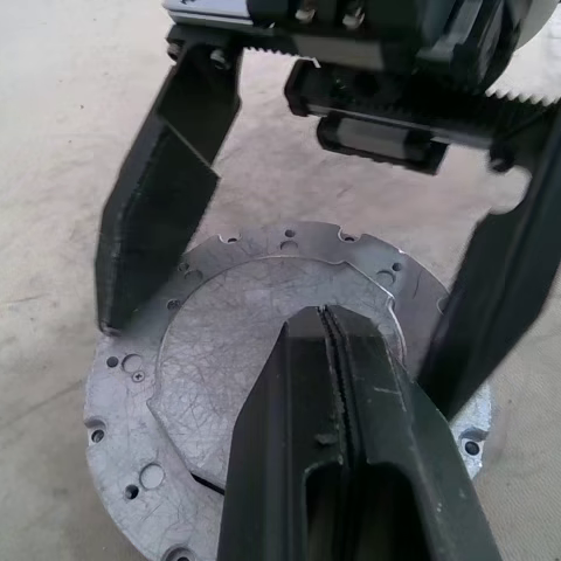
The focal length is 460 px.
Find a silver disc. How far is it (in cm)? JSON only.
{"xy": [170, 382], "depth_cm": 10.6}
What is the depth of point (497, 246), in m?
0.082
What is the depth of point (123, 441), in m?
0.100
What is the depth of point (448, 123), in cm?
9.9
